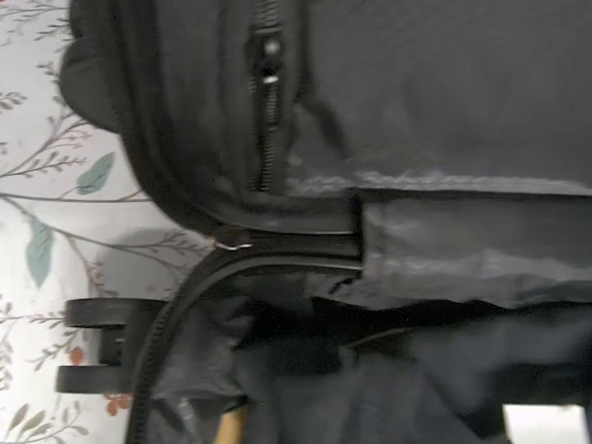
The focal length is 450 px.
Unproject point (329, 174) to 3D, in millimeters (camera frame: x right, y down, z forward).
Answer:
(13, -17, 175)

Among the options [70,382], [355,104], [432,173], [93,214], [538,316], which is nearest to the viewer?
[355,104]

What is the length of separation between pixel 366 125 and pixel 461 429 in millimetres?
130

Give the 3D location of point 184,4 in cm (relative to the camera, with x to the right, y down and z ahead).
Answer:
(-2.7, -4.9, 11.3)

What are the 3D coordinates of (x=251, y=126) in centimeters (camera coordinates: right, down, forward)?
(-1.5, -2.9, 15.2)

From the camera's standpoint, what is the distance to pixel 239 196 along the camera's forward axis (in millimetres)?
173

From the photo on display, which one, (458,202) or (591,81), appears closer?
(591,81)

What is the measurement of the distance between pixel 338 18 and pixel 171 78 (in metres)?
0.049

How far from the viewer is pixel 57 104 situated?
0.289 meters

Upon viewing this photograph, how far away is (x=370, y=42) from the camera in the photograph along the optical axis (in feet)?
0.442

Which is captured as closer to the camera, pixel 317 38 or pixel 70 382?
pixel 317 38

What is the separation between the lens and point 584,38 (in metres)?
0.143

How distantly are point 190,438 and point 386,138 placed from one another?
13.0 cm

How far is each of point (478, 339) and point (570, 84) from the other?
0.119 m

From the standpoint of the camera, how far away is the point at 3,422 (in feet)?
0.779

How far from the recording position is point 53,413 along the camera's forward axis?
24.3 cm

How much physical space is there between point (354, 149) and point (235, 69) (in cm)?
5.6

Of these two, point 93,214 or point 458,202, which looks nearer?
point 458,202

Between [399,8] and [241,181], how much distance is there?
3.05 inches

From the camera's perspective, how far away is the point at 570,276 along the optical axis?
0.632ft

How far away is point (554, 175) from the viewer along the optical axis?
19.2 cm

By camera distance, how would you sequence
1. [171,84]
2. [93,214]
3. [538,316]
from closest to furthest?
[171,84] → [538,316] → [93,214]

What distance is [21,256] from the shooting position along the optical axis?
0.856 ft
